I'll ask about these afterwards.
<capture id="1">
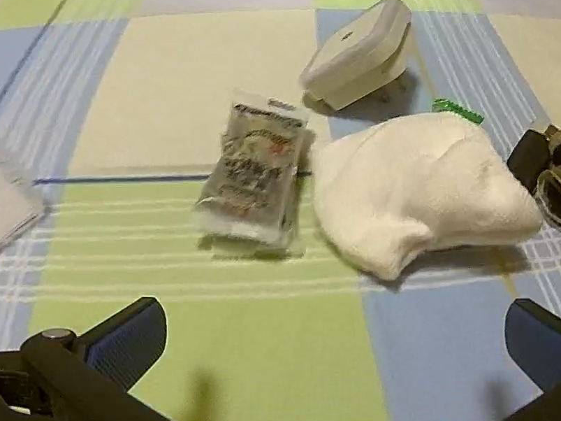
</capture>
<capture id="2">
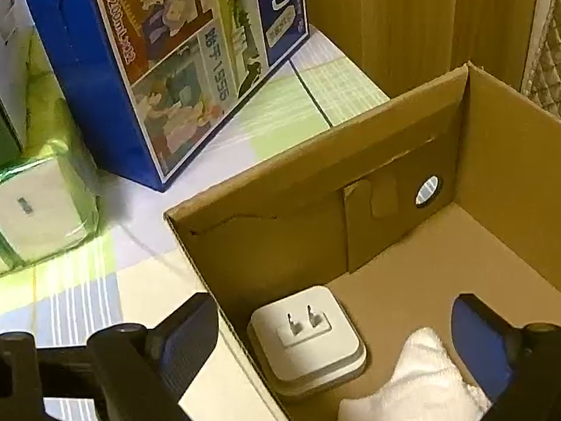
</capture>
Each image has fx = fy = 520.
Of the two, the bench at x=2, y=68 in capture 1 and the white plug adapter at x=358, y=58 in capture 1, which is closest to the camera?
The white plug adapter.

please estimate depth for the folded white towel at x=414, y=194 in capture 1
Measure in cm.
Approximately 22 cm.

